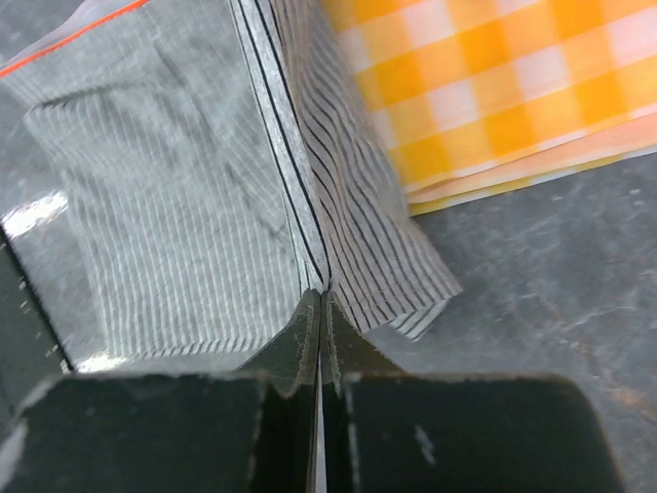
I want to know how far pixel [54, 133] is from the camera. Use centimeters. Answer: Approximately 28.0 centimeters.
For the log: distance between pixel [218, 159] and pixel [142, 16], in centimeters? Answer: Approximately 10.4 centimeters.
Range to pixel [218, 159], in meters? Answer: Approximately 0.269 meters.
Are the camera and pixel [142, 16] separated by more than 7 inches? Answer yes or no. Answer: Yes.
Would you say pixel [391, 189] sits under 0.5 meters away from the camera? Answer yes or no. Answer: Yes.
